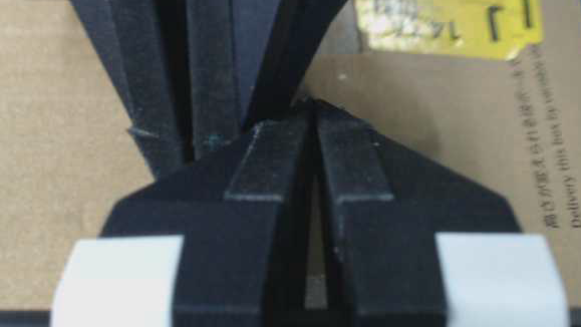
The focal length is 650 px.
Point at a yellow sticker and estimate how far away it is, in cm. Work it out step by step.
Pixel: (448, 17)
Edge pixels: (355, 3), (540, 17)
Size in the image = sqrt((540 - 355)^2 + (17 - 3)^2) = 186 px
Real size: about 6.0 cm
Distance from the camera = focal length * real size / size in the image = 650 * 6.0 / 186 = 21.0 cm
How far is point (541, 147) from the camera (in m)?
0.184
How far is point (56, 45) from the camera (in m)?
0.185
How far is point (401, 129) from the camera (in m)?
0.183
